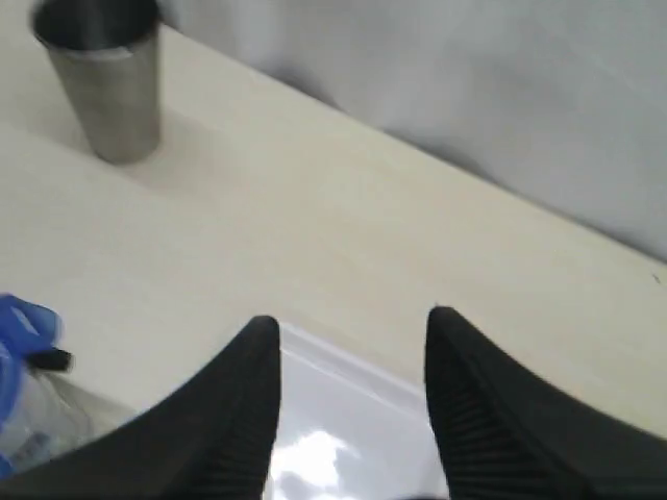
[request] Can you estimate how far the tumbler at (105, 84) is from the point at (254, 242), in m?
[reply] 0.176 metres
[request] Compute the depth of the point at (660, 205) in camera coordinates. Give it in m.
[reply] 0.469 metres
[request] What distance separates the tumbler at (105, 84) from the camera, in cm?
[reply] 37.8 centimetres
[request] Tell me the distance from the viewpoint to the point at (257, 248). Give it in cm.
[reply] 46.7 centimetres
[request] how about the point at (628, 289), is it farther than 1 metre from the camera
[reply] no
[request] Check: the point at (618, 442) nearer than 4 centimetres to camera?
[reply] no
